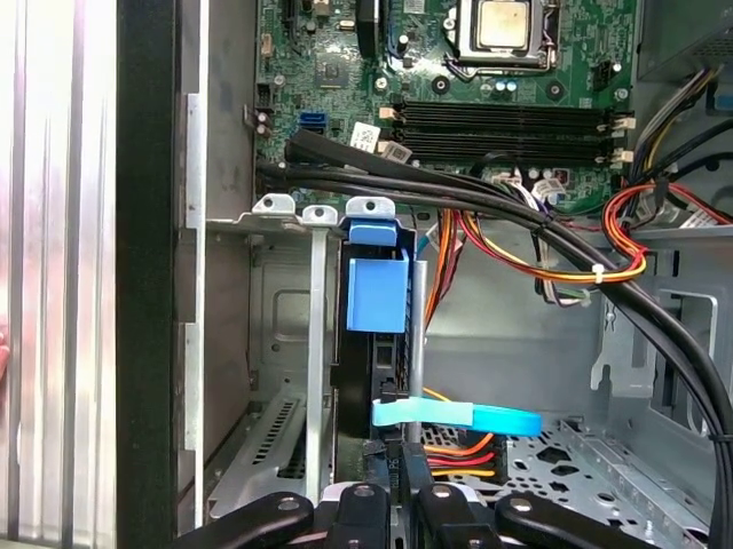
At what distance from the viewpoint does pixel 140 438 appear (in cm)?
14.8

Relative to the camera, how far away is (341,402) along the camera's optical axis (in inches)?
6.66

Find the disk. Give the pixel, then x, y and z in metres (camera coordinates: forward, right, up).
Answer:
[372,366], at (0.168, 0.002, -0.032)

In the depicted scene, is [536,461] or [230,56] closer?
[230,56]

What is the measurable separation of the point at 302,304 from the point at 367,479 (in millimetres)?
163

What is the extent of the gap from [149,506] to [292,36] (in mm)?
273

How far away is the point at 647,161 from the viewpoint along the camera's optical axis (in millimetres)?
287

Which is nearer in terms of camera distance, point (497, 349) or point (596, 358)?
point (596, 358)

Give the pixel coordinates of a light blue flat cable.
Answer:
(458, 415)

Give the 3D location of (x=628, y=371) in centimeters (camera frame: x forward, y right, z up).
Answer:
(26.3, 15.3, -5.3)

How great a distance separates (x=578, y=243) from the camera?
0.232 m

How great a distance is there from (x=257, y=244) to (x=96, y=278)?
0.118 meters

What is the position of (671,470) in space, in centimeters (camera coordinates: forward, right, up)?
(24.7, 16.8, -10.5)

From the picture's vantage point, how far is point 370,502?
10.6 centimetres

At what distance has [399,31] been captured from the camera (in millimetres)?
292

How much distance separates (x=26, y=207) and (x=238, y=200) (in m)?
0.175

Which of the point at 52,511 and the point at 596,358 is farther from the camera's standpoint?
the point at 52,511

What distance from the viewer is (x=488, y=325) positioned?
0.319 m

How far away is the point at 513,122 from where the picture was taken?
0.290 m
